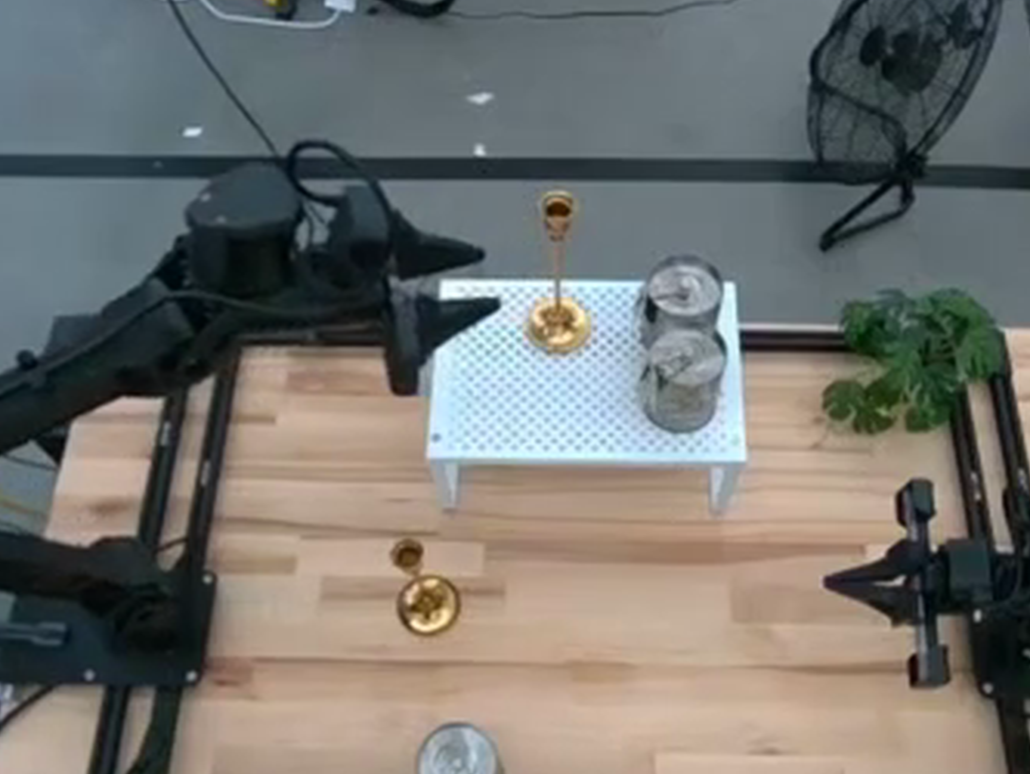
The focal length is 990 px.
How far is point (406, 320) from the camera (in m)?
0.730
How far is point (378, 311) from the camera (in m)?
0.763
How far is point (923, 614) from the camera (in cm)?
85.9
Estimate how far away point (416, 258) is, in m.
0.811
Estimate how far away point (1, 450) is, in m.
0.683
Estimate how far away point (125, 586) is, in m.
0.894
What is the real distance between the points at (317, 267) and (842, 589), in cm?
51.6
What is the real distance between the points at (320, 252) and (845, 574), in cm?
51.8
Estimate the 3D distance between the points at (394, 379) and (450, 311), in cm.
7.3
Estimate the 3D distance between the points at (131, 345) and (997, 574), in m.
0.716
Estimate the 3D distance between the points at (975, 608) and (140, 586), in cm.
72.9
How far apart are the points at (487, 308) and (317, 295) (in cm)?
13.1
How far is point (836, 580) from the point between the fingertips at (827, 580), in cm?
1.0
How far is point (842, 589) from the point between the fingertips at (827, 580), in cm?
1.6
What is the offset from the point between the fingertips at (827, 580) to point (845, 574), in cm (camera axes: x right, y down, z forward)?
1.5, -0.6, -0.6
